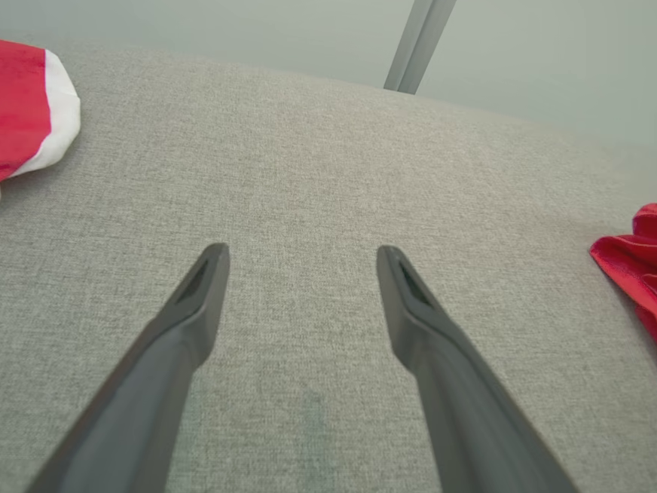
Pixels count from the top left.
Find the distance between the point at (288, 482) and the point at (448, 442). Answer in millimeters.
86 millimeters.
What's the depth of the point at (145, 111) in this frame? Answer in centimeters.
24.4 centimeters.
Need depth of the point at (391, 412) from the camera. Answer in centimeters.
15.5 centimeters.
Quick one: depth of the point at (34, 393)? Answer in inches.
4.7 inches.
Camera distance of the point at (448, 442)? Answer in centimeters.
6.7 centimeters.
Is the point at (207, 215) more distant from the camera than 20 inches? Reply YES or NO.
NO.
